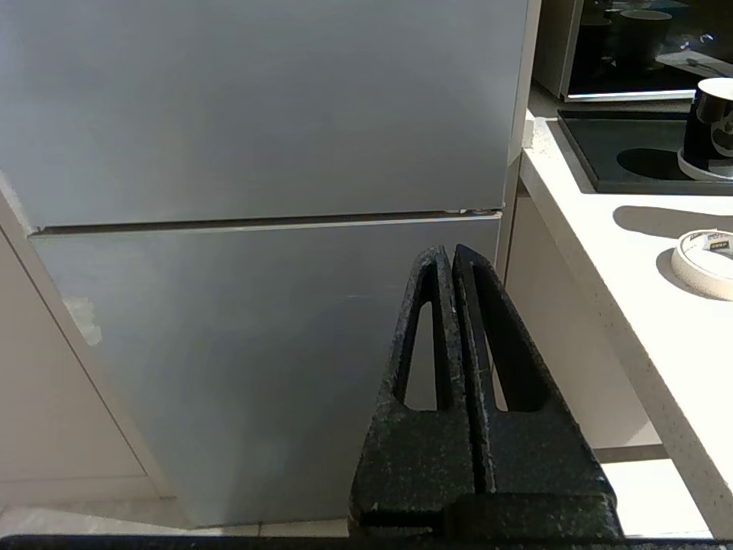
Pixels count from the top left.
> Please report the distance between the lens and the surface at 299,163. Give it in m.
About 0.560m.
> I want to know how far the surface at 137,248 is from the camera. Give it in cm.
Around 62.9cm.
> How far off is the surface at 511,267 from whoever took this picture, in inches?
Looks like 29.0in.
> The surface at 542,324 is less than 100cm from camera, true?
Yes.
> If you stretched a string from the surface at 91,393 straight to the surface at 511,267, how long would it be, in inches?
Approximately 29.5in.
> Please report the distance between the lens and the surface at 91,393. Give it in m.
Around 0.907m.
